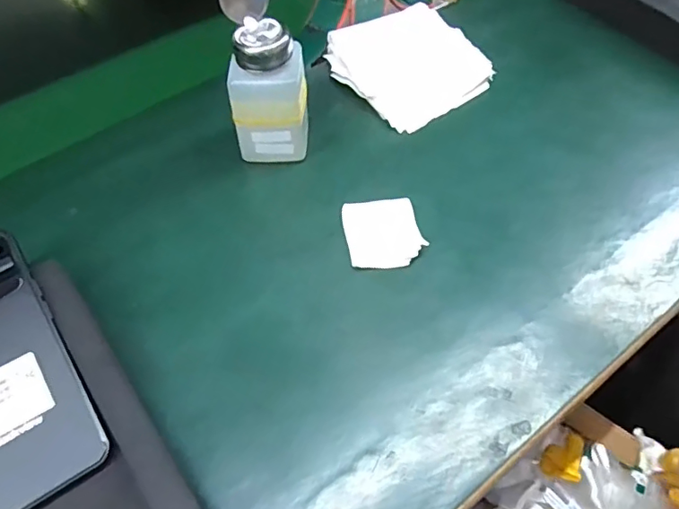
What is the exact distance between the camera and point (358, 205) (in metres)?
0.381

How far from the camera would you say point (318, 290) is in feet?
1.144

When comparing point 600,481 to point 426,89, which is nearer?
point 426,89

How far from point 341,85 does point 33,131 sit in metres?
0.280

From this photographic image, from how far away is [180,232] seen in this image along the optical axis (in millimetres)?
381

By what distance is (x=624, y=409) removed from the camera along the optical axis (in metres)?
0.557

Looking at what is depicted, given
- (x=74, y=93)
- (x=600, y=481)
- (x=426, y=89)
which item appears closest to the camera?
(x=426, y=89)

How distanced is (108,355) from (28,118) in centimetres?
28.0

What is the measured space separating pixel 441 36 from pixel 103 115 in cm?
32.8

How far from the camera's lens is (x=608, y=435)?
572 millimetres

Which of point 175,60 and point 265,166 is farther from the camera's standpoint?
point 175,60

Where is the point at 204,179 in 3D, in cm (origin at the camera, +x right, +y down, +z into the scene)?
(-10.6, -5.9, 40.6)

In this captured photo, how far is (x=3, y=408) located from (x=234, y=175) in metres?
0.218

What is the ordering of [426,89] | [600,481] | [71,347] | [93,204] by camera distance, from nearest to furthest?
[71,347]
[93,204]
[426,89]
[600,481]

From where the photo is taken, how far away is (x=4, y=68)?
32.81 inches

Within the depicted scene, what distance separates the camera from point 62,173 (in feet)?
1.319

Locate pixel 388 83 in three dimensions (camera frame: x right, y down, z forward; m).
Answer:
(0.041, -0.144, 0.437)

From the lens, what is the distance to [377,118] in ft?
1.417

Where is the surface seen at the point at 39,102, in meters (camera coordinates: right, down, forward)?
(-0.273, -0.138, 0.467)

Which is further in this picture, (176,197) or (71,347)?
(176,197)

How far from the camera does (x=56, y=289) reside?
31.4 centimetres

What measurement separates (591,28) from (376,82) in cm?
22.6

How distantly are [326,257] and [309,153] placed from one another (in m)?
0.098
